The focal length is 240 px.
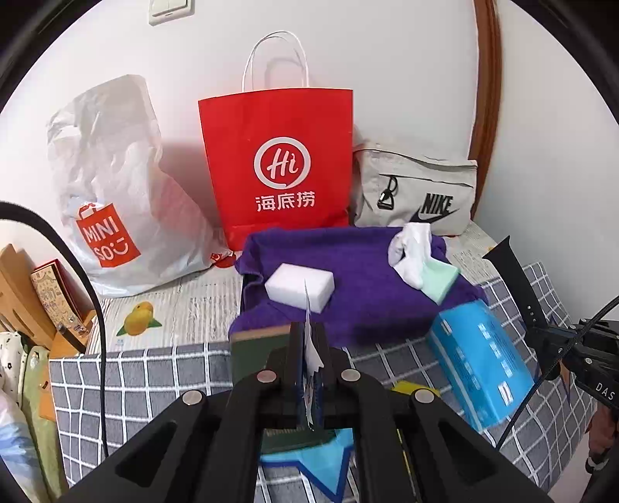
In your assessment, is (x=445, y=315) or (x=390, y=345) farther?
(x=390, y=345)

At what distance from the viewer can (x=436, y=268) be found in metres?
0.334

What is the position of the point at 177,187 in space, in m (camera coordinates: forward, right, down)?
(0.307, -0.194, -0.122)

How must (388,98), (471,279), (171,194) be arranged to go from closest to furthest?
(171,194)
(471,279)
(388,98)

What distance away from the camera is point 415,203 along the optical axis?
1.340 feet

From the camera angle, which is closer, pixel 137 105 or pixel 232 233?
pixel 137 105

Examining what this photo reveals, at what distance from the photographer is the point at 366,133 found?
18.43 inches

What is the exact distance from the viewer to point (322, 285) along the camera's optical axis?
11.85 inches

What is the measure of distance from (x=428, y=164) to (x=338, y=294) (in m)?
0.323

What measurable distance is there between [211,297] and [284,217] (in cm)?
18.0

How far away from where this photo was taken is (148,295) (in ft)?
1.113

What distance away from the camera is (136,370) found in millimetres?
224

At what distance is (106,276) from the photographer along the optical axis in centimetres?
28.2

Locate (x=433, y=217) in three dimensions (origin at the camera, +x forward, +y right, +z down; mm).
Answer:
(429, 263, -104)

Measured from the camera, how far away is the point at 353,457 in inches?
7.00

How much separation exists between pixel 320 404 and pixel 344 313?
0.246m

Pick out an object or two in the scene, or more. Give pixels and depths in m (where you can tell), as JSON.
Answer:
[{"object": "plastic bag", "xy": [116, 181], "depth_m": 0.208}, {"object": "white sponge", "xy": [300, 286]}, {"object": "purple towel", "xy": [359, 271], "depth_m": 0.380}, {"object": "red paper bag", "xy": [277, 162], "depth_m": 0.332}]

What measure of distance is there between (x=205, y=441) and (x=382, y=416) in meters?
0.053
